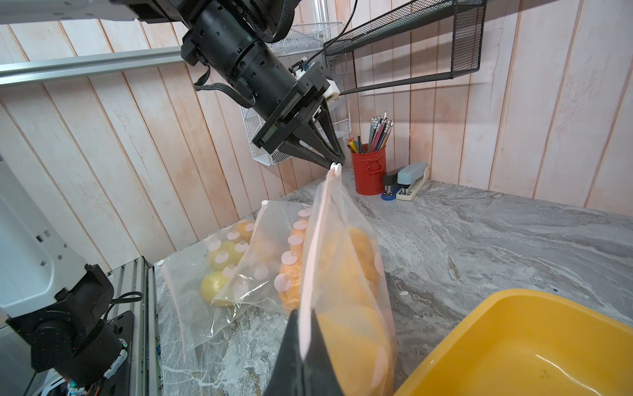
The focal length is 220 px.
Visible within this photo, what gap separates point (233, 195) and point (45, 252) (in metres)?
0.491

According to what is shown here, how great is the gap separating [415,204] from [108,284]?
60.9cm

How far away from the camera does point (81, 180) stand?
519 millimetres

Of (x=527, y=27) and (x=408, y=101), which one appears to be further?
(x=408, y=101)

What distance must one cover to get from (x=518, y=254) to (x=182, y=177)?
0.759 metres

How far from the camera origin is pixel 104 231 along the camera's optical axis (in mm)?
562

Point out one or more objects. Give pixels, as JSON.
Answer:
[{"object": "bag", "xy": [345, 275]}]

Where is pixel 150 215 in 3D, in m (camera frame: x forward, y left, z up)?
(0.608, 0.421, -0.051)

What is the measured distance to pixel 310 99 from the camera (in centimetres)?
23.7

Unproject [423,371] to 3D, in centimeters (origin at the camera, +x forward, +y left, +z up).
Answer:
(19.4, -10.5, -14.4)

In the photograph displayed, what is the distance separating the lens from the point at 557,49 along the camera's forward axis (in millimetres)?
391

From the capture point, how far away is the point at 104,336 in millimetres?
305

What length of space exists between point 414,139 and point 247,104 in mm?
570

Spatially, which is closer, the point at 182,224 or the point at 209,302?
the point at 209,302

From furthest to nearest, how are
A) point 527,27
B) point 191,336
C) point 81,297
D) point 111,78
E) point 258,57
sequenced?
1. point 111,78
2. point 527,27
3. point 191,336
4. point 81,297
5. point 258,57

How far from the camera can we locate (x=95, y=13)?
20.3 centimetres

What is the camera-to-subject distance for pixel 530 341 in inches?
9.24

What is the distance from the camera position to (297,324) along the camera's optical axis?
0.081 metres
